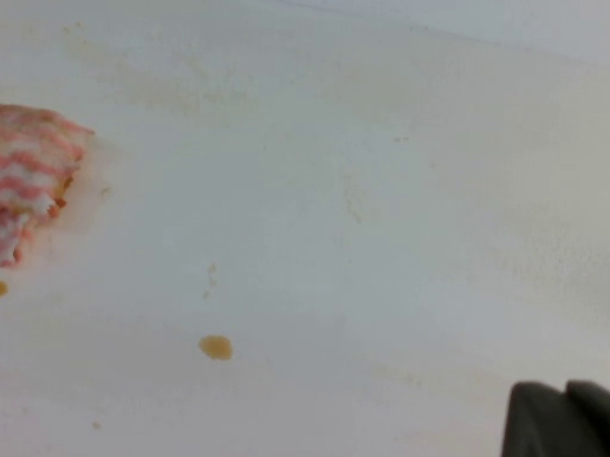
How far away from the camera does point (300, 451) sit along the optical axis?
0.266m

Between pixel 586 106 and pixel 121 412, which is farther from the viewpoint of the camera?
pixel 586 106

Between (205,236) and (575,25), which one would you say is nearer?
(205,236)

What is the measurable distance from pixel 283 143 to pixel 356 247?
89mm

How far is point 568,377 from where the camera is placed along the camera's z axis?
0.319 m

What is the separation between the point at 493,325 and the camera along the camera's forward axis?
0.333 meters

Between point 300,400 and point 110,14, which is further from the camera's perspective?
point 110,14

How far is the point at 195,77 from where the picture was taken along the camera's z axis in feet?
1.458

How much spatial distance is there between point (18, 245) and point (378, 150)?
0.209 metres

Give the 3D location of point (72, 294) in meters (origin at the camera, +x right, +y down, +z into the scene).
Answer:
(-0.098, 0.028, 0.297)

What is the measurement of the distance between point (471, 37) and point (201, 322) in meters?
0.357

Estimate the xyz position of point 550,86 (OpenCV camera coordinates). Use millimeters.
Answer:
(171, -99, 513)

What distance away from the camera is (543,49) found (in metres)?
0.557

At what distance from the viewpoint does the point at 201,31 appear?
48.9 centimetres

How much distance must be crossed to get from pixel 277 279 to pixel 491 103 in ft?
0.761

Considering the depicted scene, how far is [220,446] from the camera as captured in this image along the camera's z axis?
26.1 centimetres

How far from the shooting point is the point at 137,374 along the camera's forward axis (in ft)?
0.902

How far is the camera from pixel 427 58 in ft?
1.694

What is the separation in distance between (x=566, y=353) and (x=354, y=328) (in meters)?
0.097

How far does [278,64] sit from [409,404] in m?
0.264

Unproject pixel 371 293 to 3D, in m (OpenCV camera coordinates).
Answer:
(0.031, 0.030, 0.332)
